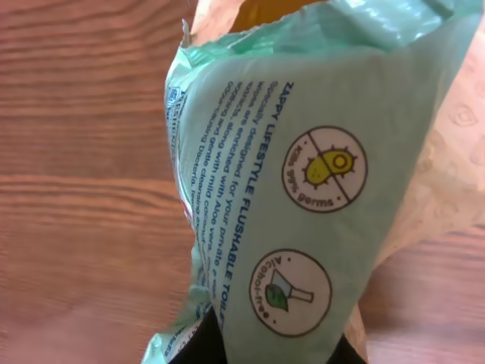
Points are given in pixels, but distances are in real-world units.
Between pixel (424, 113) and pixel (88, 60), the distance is 201 mm.
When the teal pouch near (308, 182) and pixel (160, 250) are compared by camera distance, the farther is pixel (160, 250).
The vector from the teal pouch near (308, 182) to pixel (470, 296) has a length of 142 mm.
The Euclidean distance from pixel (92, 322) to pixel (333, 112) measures 241 mm.
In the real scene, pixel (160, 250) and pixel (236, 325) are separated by 153 mm, point to point.
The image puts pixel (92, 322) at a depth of 240 mm.
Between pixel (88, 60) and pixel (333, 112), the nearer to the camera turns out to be pixel (333, 112).
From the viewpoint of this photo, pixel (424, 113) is 69 mm away.
